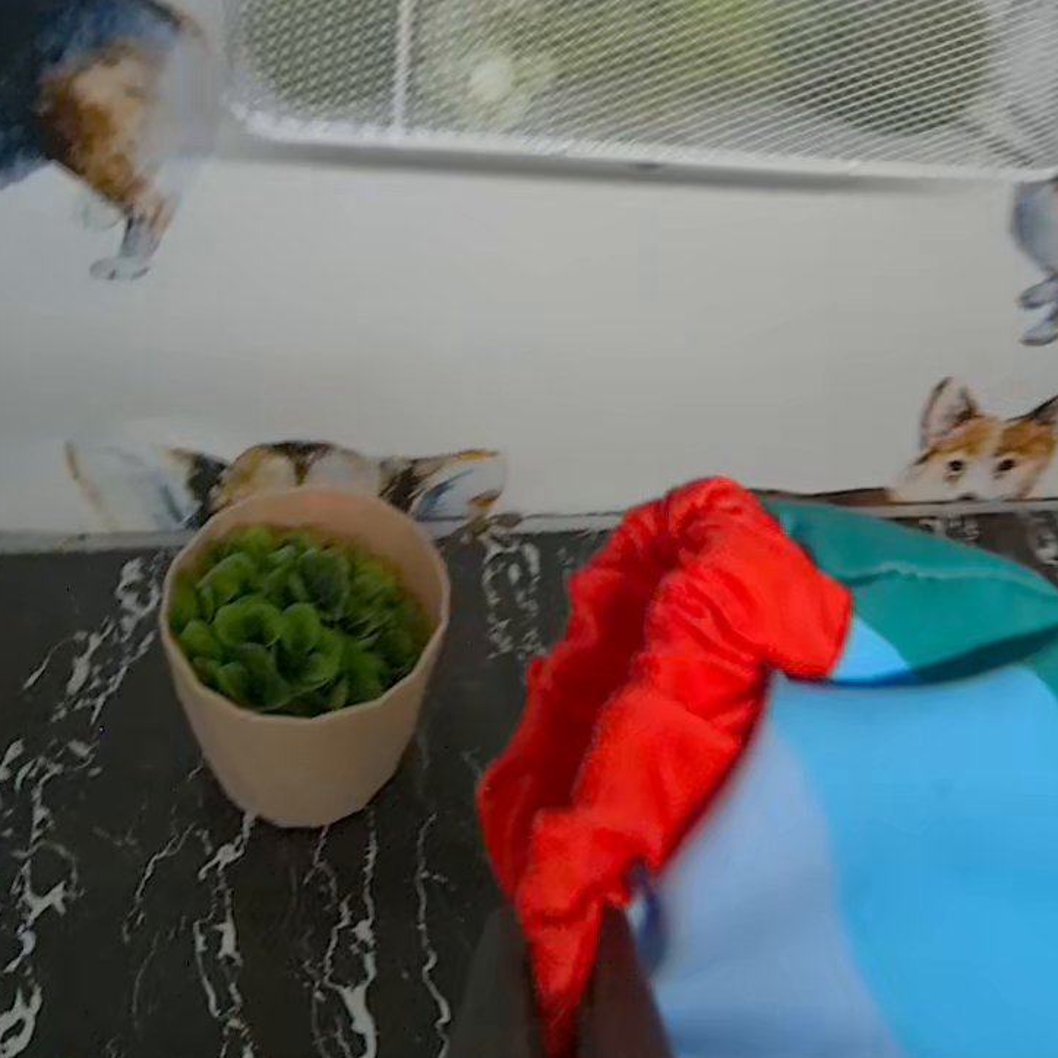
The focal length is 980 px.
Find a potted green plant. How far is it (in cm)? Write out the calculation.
Pixel: (303, 591)
Opposite edges: (165, 653), (434, 661)
Size in pixels = √((434 − 165)² + (661 − 653)²) = 269 px
Physical size ≈ 13.0 cm
Distance from the camera = focal length × physical size / size in pixels = 980 × 13.0 / 269 = 47.4 cm
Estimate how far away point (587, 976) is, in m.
0.083
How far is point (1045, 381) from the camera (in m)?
0.733
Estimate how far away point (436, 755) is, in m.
0.562
